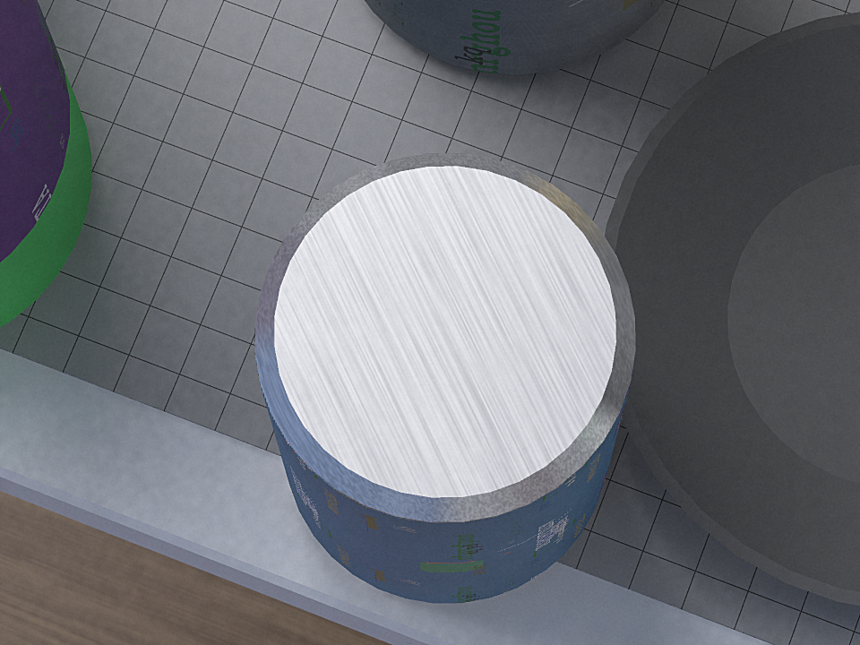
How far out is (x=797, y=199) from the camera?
0.664 metres

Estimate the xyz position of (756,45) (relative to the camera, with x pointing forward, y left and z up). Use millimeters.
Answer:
(654, -75, 64)

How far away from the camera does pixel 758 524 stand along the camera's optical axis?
2.069 ft

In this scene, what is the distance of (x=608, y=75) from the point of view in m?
0.676

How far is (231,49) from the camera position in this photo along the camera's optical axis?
0.678 m

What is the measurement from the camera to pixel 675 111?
650mm

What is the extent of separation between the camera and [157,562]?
1.493 metres

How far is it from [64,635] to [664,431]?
35.20 inches

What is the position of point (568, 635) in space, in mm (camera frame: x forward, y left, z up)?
(644, -31, -71)

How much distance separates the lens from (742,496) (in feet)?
2.081

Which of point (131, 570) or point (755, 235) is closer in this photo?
point (755, 235)

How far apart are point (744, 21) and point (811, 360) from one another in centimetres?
8.5

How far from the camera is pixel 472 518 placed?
542mm

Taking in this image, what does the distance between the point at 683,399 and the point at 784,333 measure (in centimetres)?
3.1

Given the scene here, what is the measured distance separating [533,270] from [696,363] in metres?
0.109

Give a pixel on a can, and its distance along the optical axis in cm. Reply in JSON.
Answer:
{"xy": [445, 373], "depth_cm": 54.5}

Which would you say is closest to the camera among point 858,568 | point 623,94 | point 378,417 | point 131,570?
point 378,417

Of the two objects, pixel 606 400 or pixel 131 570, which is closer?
pixel 606 400
